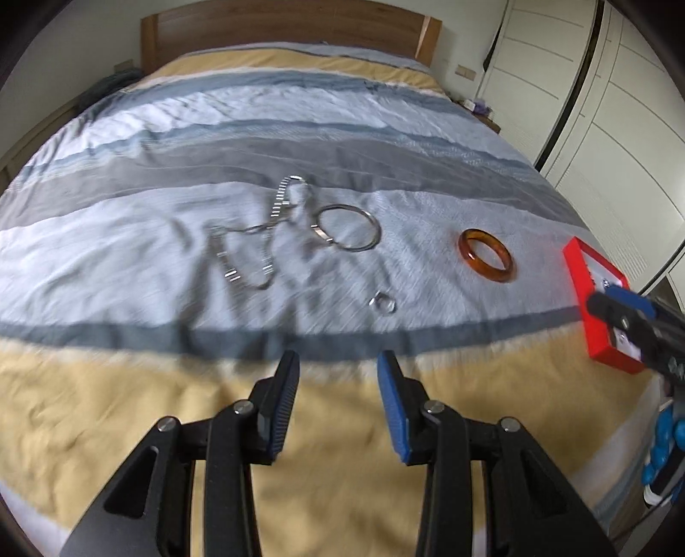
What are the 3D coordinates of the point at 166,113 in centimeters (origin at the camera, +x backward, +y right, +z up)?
(-42.5, -41.6, 42.1)

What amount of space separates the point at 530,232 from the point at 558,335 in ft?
0.566

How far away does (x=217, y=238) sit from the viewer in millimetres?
218

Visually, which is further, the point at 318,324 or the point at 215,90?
the point at 215,90

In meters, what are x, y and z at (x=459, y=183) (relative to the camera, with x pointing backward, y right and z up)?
(-0.351, 0.185, 0.160)

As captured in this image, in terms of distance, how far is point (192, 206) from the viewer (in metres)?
0.238

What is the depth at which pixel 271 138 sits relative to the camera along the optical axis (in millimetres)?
356

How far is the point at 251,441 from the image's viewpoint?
66mm

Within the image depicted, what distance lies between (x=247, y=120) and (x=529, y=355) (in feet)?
1.845

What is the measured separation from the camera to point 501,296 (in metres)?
0.236

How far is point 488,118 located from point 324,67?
122.1cm

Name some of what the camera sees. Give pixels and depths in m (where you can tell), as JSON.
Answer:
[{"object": "silver bangle", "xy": [349, 226]}, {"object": "bed", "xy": [171, 128], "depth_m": 0.371}, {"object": "chain", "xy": [256, 239]}, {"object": "small ring", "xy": [384, 303]}, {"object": "amber bangle", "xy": [487, 261]}]

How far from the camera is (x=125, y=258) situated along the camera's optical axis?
0.186m

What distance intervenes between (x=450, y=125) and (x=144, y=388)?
2.809 ft

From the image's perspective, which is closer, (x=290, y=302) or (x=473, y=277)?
(x=290, y=302)

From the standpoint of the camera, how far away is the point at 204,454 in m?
0.062

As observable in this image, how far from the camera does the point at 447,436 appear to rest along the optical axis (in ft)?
0.205

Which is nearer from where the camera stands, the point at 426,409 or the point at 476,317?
the point at 426,409
